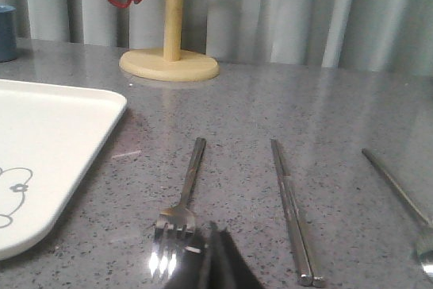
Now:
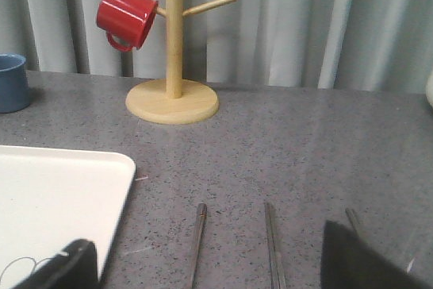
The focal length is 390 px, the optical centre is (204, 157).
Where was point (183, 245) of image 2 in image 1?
[179, 168]
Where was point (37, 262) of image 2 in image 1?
[4, 170]
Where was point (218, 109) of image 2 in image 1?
[218, 74]
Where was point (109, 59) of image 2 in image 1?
[104, 33]
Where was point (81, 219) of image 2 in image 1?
[61, 140]
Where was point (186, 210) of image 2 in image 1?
[183, 141]
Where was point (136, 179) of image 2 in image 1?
[126, 115]
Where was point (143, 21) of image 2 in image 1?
out of view
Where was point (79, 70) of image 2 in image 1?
[73, 41]
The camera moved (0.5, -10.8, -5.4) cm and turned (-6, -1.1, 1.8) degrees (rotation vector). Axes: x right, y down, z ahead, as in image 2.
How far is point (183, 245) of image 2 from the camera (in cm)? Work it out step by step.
Match in image 1: (179, 168)
Lens distortion: small
Corrected for the turn = (179, 168) rotated by (6, 1.1, -1.8) degrees = (186, 128)
Disparity in y = 128 − 245 = -117 px
Pixels from centre = 128 − 157 = -29 px
Depth = (focal length × move down − pixels from centre × move ahead) ÷ disparity = (390 × (-10.8) − (-29) × (-5.4)) ÷ (-117) = (-4212 − 156.6) ÷ (-117) = -4368.6 ÷ (-117) = 37.3 cm
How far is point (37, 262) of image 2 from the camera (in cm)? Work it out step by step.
Match in image 1: (4, 170)
Lens distortion: small
Corrected for the turn = (4, 170) rotated by (6, 1.1, -1.8) degrees = (13, 135)
Disparity in y = 135 − 262 = -127 px
Pixels from centre = 135 − 157 = -22 px
Depth = (focal length × move down − pixels from centre × move ahead) ÷ disparity = (390 × (-10.8) − (-22) × (-5.4)) ÷ (-127) = (-4212 − 118.8) ÷ (-127) = -4330.8 ÷ (-127) = 34.1 cm
